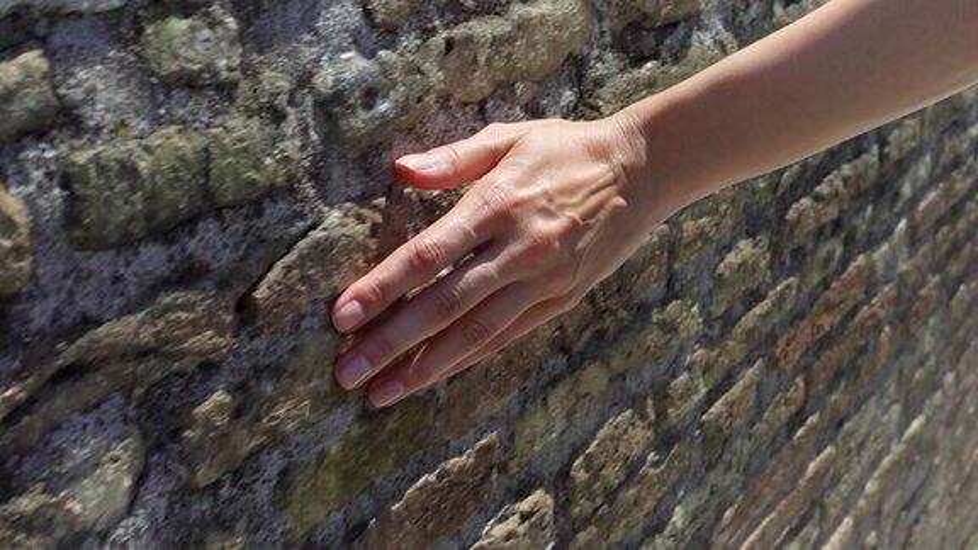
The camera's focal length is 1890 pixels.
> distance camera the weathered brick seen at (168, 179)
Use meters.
It's roughly 0.795 m from the lens.
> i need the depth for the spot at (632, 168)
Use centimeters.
Approximately 94.7 cm.
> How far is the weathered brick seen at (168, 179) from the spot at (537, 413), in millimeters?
roughly 331 mm
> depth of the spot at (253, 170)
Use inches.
Its depth is about 32.6 in.
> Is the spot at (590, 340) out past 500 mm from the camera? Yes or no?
yes
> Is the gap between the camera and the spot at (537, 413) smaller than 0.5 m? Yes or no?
no
